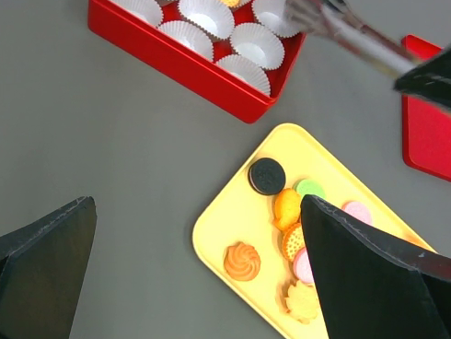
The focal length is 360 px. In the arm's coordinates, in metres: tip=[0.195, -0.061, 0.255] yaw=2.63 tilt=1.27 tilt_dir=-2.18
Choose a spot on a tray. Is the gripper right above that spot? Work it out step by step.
Tray: pixel (218, 231)
Going straight down, the gripper lands at: (128, 261)
Error right in the picture ~ 0.097 m
Error up in the picture ~ 0.036 m
Picture right, in the arm's axes = (cos(yaw), sin(yaw)) = (cos(2.63), sin(2.63)) = (-0.872, 0.490)
Picture up, in the arm's axes = (-sin(yaw), cos(yaw)) = (-0.490, -0.872)
Move = error right * picture right + error up * picture up = 0.097 * (-0.872, 0.490) + 0.036 * (-0.490, -0.872) = (-0.102, 0.016) m
Target = tip + move = (0.195, -0.061) + (-0.102, 0.016) = (0.093, -0.045) m
Distance to move = sqrt((-0.102)**2 + 0.016**2) = 0.103 m
Lined up (within 0.02 m)? 0.103 >= 0.02, so no
